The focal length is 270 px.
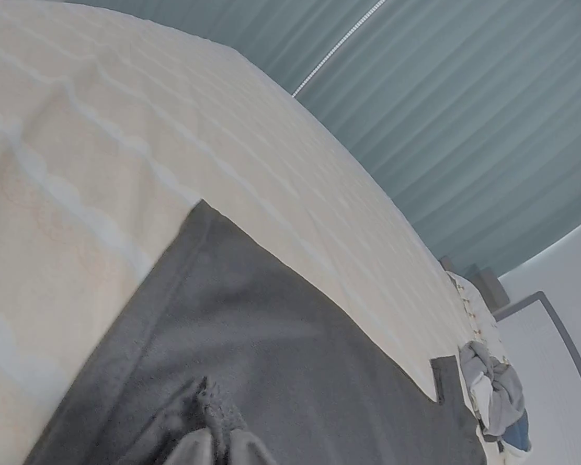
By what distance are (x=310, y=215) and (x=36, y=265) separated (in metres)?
0.292

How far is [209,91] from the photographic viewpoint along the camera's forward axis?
1.326ft

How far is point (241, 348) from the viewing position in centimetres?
13.0

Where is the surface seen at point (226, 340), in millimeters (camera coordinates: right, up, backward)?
(-31, -54, -126)

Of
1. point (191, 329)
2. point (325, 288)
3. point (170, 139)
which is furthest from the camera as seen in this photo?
point (325, 288)

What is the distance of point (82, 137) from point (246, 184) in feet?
0.497

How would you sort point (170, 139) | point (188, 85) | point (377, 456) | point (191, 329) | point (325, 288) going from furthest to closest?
point (188, 85) > point (325, 288) > point (170, 139) > point (377, 456) > point (191, 329)

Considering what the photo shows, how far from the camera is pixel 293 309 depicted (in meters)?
0.188

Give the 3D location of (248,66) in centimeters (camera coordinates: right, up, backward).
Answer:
(-12.3, 62.0, -95.5)

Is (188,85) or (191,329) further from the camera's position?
(188,85)

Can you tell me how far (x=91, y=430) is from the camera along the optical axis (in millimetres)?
58

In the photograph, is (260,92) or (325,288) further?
(260,92)

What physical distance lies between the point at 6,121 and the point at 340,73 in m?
1.545

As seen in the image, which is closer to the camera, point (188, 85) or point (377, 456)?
point (377, 456)

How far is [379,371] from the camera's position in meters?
0.226

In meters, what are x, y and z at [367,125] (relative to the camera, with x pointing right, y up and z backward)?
(0.424, 0.574, -1.480)

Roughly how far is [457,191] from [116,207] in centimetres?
180.4

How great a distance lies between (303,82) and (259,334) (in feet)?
5.037

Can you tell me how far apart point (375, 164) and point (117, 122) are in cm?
152.8

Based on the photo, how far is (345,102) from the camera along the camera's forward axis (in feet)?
4.739

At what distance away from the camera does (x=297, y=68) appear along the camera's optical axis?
1391 millimetres

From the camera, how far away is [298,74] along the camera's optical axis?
1.402 metres

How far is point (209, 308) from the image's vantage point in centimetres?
13.4
